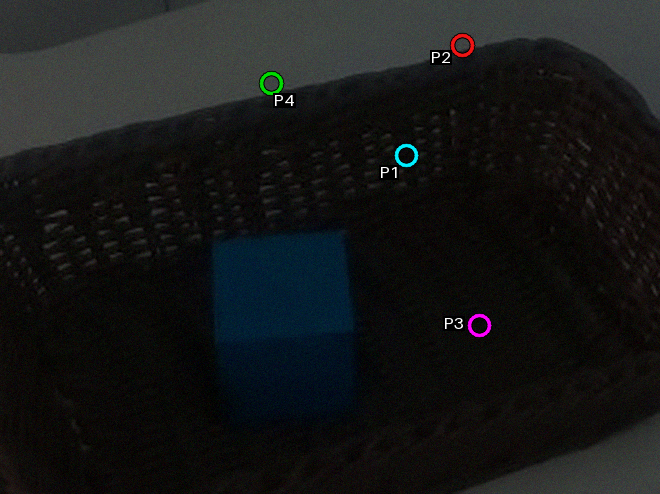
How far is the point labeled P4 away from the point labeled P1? 12.4 cm or so.
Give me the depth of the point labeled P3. Depth: 55.2 cm.
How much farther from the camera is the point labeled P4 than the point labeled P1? The point labeled P4 is farther by 9.8 cm.
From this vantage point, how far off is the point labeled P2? Estimated at 71.2 cm.
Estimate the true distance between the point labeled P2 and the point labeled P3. ~21.0 cm
